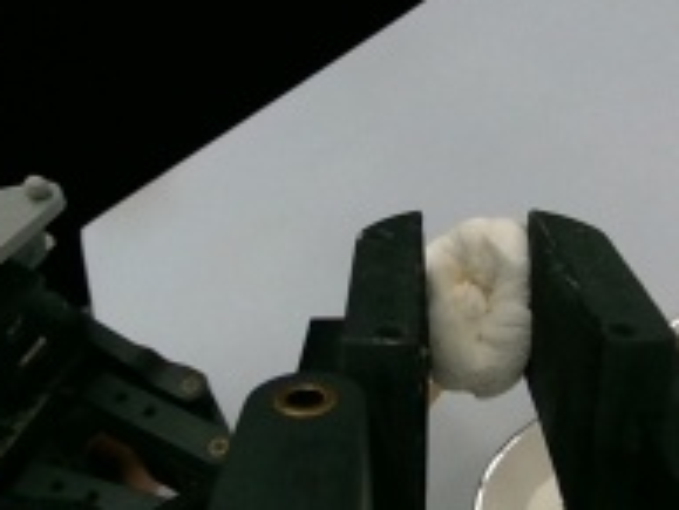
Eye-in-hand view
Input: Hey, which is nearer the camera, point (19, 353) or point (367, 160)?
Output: Point (19, 353), by the look of it.
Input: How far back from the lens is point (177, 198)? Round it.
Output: It's 0.48 m away.
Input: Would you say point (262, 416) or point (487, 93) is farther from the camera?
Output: That would be point (487, 93).
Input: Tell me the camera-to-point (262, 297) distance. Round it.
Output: Point (262, 297) sits about 0.37 m away.
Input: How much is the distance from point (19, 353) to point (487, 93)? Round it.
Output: approx 0.26 m
